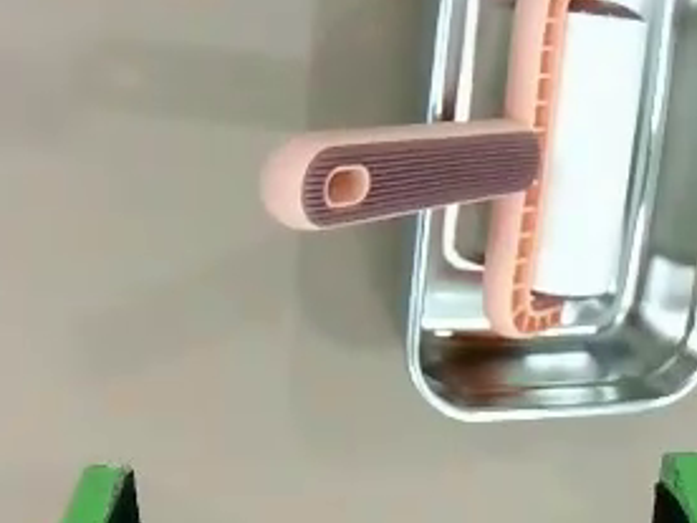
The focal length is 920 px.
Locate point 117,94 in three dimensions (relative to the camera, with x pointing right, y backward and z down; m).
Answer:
(-0.081, -0.310, -0.058)

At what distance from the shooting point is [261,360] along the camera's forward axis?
35.2 centimetres

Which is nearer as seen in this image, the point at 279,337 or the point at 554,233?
the point at 554,233

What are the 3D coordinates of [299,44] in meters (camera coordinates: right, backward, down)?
(-0.018, -0.320, -0.077)

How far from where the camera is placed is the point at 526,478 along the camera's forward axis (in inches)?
15.72

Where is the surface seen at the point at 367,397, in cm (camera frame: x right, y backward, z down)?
(0.7, -36.7, 5.5)

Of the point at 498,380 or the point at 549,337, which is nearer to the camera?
the point at 498,380

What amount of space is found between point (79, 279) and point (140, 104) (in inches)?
2.65

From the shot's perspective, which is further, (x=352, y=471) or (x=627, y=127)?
(x=352, y=471)

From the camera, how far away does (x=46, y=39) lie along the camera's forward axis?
0.299m

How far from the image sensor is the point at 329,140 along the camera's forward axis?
0.223 m

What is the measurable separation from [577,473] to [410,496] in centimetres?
8.1

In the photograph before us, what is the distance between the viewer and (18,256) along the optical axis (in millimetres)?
318

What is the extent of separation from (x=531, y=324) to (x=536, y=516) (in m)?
0.129

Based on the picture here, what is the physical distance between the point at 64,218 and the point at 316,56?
108 mm

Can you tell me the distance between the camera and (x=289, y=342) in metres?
0.353

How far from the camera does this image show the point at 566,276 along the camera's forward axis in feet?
1.054

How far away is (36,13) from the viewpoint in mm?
295

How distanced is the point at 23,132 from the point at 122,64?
0.042 meters

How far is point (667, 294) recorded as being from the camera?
359mm

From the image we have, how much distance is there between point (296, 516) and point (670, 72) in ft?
0.785
